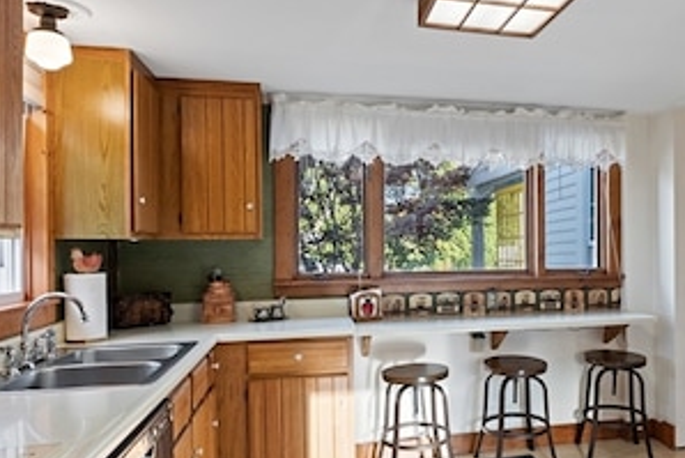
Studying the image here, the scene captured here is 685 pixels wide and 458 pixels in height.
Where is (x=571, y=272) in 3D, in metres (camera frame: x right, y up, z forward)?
(1.59, -0.30, 3.98)

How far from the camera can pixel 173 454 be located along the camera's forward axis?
212 cm

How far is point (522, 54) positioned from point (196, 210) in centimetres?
189

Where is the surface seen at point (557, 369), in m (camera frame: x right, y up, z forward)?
(1.46, -0.95, 3.88)

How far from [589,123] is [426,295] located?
5.15 feet

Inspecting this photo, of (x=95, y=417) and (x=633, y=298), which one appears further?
(x=633, y=298)

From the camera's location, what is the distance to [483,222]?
4.05m

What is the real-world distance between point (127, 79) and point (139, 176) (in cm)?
43

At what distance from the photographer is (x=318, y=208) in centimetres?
393

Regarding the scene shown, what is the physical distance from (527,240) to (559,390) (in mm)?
1043

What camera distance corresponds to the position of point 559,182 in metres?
4.05

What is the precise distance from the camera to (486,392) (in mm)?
3716

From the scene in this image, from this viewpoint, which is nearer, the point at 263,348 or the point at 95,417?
the point at 95,417

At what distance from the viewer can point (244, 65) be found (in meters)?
3.25

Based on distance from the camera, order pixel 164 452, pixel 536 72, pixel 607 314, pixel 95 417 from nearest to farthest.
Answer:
pixel 95 417
pixel 164 452
pixel 536 72
pixel 607 314

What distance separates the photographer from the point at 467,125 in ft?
12.4

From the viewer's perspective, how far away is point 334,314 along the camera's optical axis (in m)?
3.81

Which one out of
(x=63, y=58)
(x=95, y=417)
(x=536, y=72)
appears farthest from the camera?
(x=536, y=72)

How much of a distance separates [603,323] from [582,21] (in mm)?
1871

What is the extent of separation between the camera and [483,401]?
149 inches

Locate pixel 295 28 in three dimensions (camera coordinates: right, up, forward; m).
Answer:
(-0.16, 0.82, 2.66)

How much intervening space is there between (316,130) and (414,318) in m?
1.27

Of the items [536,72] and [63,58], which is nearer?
[63,58]
